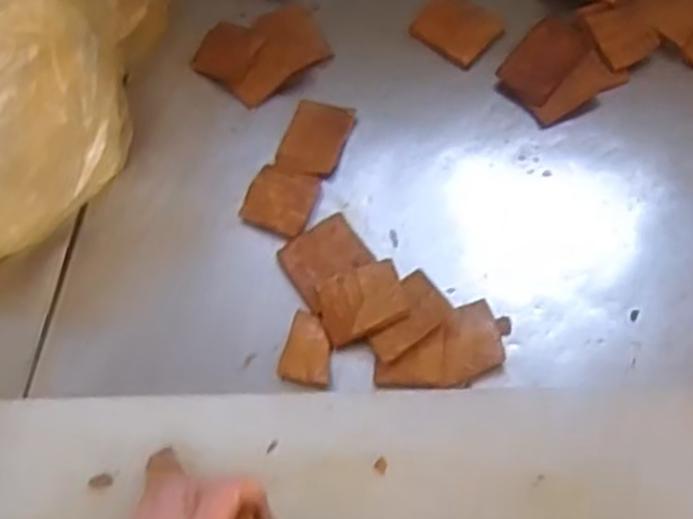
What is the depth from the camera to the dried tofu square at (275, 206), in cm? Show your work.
Opposite edges: (246, 191), (311, 214)
Real span parallel to the image plane ~ 5.5 cm
Apparent span = sqrt((311 - 246)**2 + (214 - 191)**2) = 69 px
Focal length ~ 830 px
Depth = focal length * real span / apparent span = 830 * 5.5 / 69 = 66.2 cm
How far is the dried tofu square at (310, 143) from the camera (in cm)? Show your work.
Opposite edges: (329, 104), (299, 173)
Real span parallel to the image plane ~ 6.1 cm
Apparent span = sqrt((329 - 299)**2 + (173 - 104)**2) = 75 px
Depth = focal length * real span / apparent span = 830 * 6.1 / 75 = 67.5 cm
